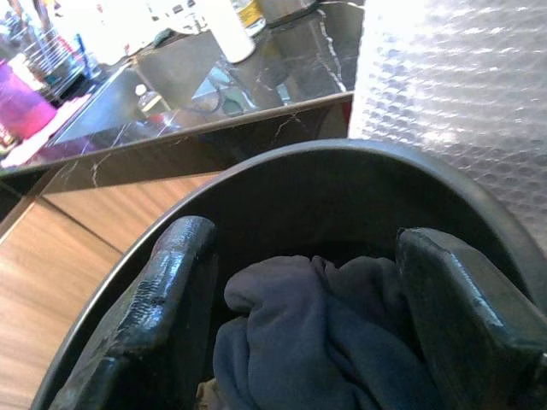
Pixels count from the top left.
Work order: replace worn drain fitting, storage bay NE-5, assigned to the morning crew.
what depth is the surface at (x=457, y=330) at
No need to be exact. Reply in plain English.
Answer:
Close to 70 mm.
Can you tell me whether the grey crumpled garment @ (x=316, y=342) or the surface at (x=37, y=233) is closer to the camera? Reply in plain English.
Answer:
Closer: the grey crumpled garment @ (x=316, y=342)
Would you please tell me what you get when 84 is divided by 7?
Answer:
Dividing 84 by 7 gives 12.
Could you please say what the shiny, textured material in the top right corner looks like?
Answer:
Silvery bubble wrap
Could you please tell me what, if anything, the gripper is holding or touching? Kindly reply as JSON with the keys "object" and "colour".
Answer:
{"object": "crumpled cloth", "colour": "dark blue-grey"}
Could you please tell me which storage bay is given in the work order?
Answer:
The work order gives storage bay NE-5.
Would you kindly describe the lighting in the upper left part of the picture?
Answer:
Very bright and overexposed
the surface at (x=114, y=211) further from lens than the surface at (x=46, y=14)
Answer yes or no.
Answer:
No.
